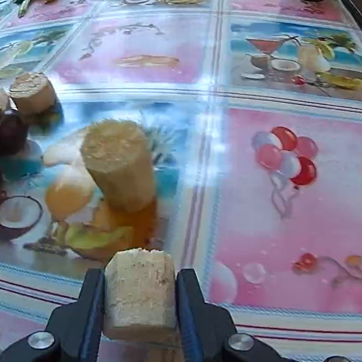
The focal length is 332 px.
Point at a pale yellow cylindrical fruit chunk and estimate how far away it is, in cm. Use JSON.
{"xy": [140, 300], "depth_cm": 10.5}
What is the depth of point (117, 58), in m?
0.246
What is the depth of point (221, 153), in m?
0.171
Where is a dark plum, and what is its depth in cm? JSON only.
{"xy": [11, 133], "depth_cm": 18.4}
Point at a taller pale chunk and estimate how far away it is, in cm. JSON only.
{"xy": [121, 166], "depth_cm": 13.4}
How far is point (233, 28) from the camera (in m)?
0.256
